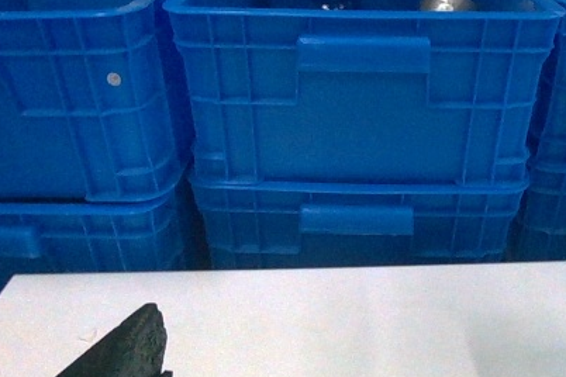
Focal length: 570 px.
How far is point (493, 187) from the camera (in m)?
0.520
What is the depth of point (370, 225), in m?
0.523
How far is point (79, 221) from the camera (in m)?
0.488
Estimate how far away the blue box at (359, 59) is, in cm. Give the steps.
Real size ≈ 29.2 cm
Opposite edges: (185, 59), (544, 59)
Size in pixels = 544 − 185 = 359 px
Depth = focal length × real size ÷ size in pixels = 570 × 29.2 ÷ 359 = 46.4 cm
